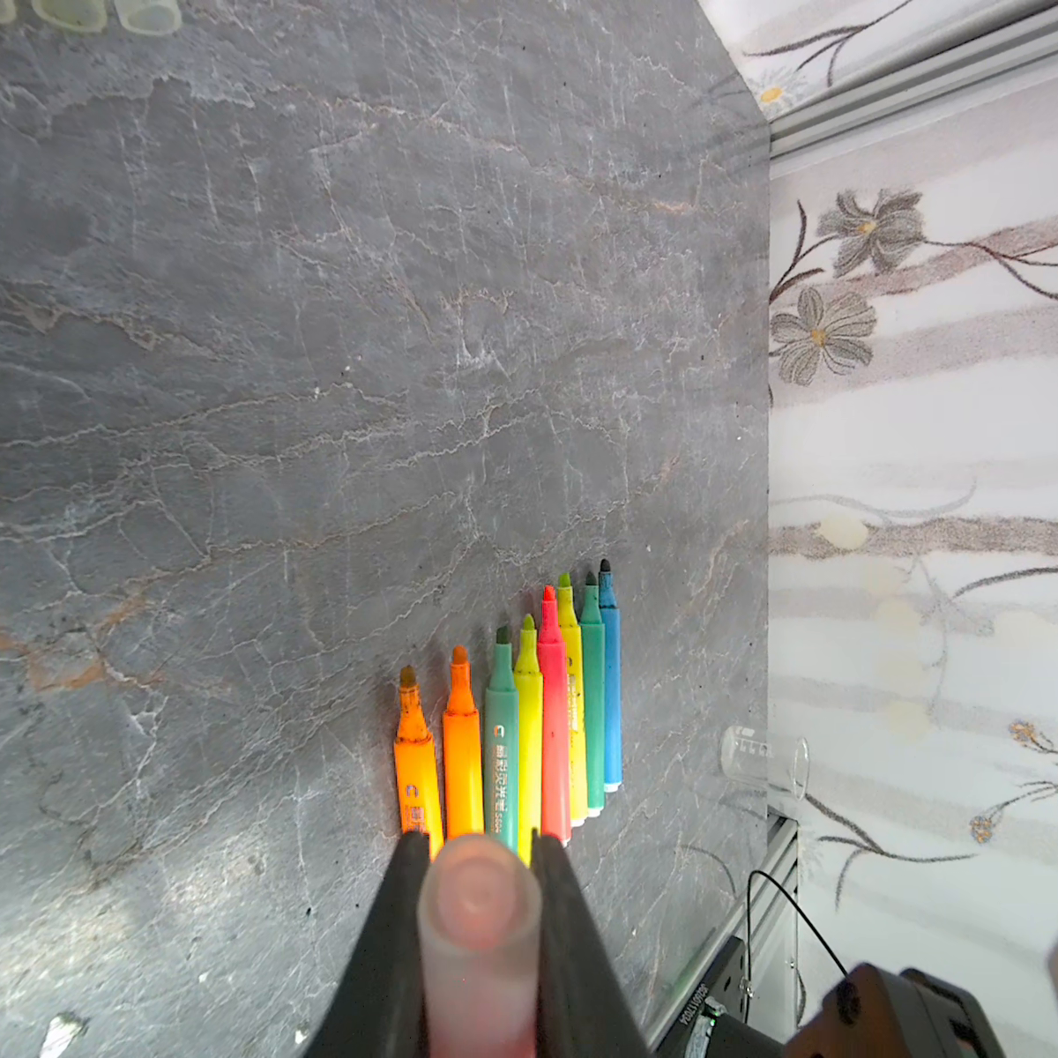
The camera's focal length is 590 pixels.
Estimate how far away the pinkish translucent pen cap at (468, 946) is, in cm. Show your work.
Real size: about 1.4 cm
Edges: (420, 946), (538, 946)
Apparent size = 538 - 420 = 118 px
Distance from the camera = focal length * real size / apparent size = 590 * 1.4 / 118 = 7.0 cm
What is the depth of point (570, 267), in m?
0.321
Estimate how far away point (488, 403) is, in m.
0.270
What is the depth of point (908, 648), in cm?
61.1
